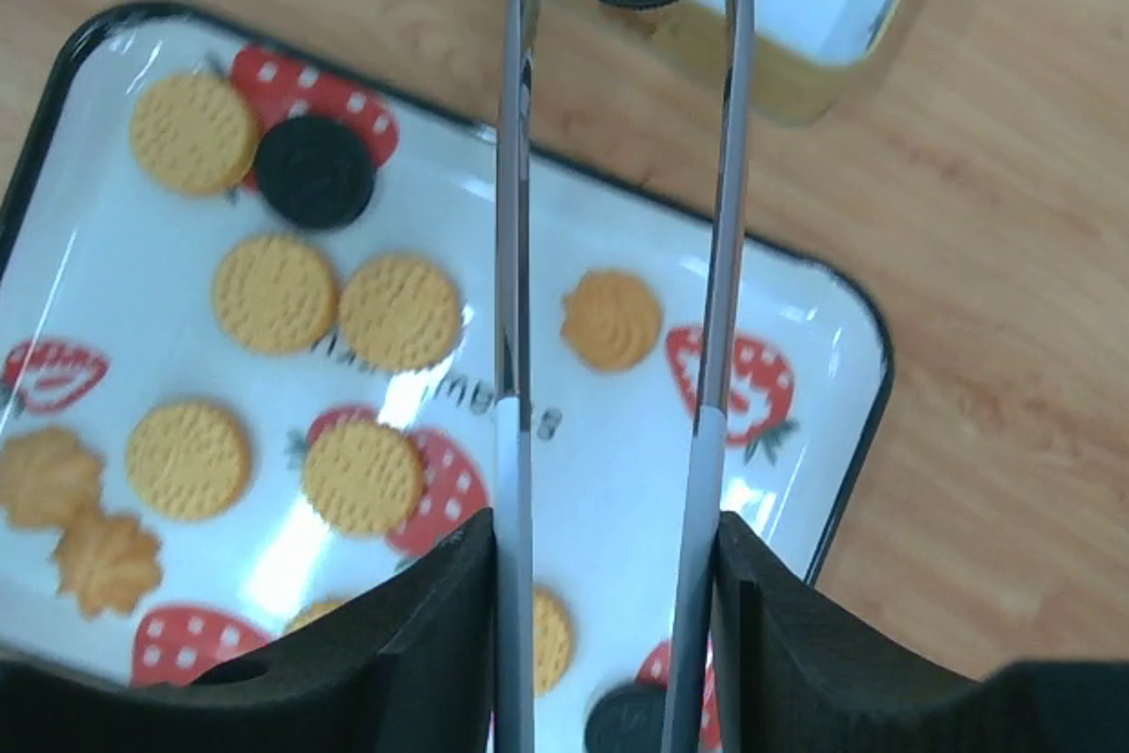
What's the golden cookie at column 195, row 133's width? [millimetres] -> approximately 50 mm
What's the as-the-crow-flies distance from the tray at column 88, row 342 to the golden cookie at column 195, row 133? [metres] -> approximately 0.096 m
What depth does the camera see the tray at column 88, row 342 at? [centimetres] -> approximately 31.7 cm
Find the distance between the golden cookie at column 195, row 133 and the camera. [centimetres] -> approximately 30.6 cm
